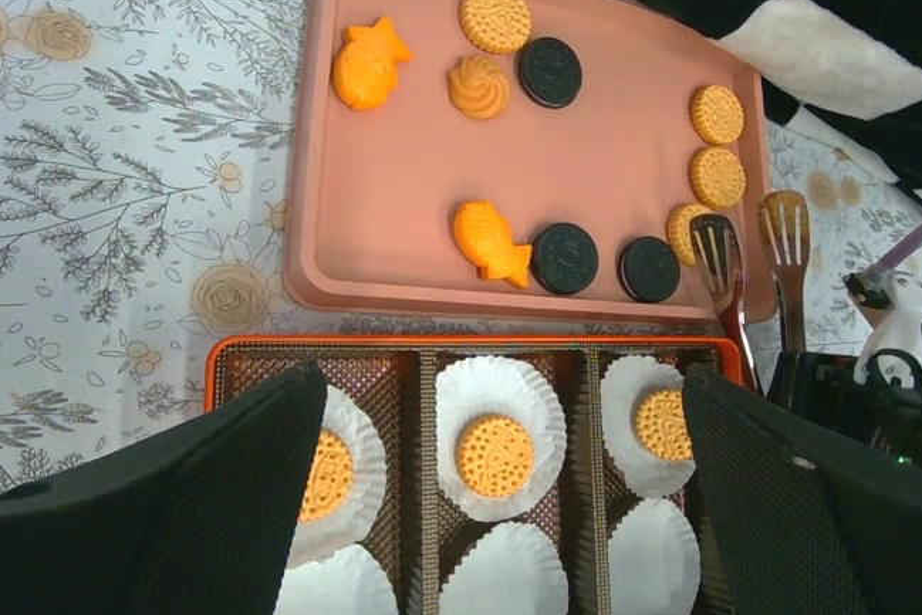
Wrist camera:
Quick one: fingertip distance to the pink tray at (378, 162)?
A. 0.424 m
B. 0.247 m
B
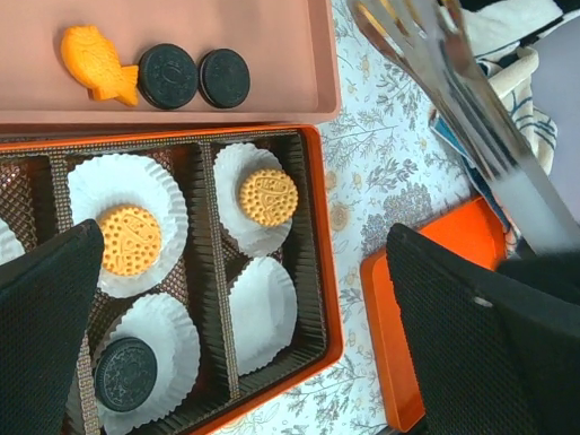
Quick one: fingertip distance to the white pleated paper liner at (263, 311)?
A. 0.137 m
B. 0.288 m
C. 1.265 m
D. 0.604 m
B
